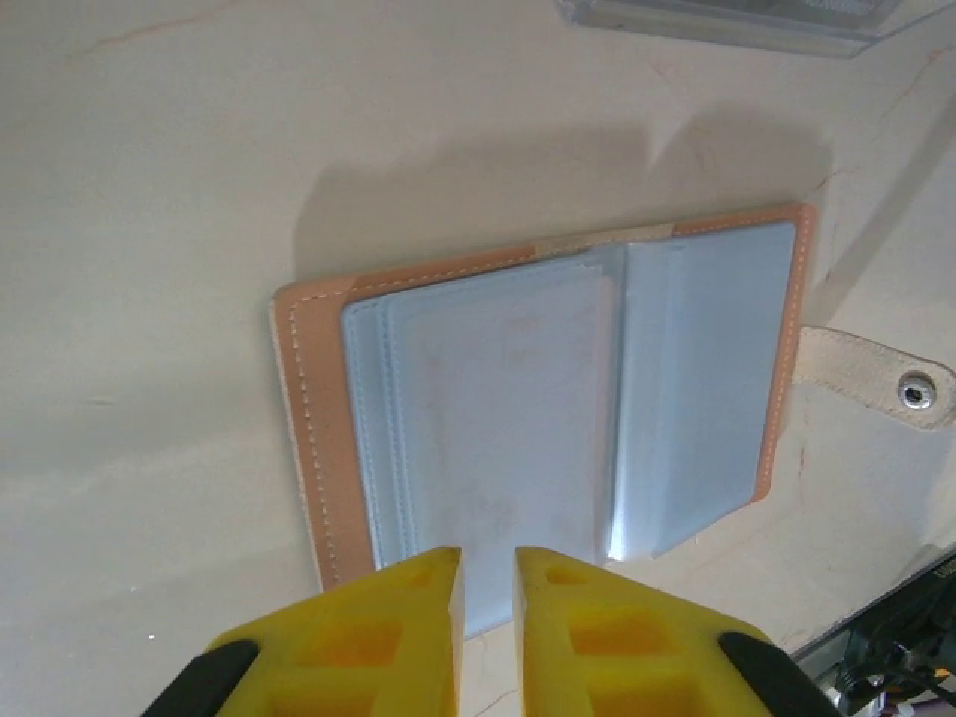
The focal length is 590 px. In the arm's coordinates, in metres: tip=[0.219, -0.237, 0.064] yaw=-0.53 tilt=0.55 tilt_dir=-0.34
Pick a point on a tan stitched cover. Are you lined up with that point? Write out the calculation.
Tan stitched cover: pixel (306, 309)
Going straight down, the gripper lands at: (381, 457)
Error right in the image ≈ -0.011 m
Error up in the image ≈ 0.034 m
Image right, in the arm's axes = (cos(yaw), sin(yaw)) = (cos(-0.53), sin(-0.53)) = (0.863, -0.506)
Image up, in the arm's axes = (-sin(yaw), cos(yaw)) = (0.506, 0.863)
Move = error right × image right + error up × image up = -0.011 × (0.863, -0.506) + 0.034 × (0.506, 0.863) = (0.008, 0.035) m
Target = tip + move = (0.219, -0.237) + (0.008, 0.035) = (0.227, -0.202) m
Length of the move = √(0.008² + 0.035²) = 0.036 m
Lined up (within 0.02 m)? 0.036 ≥ 0.02, so no
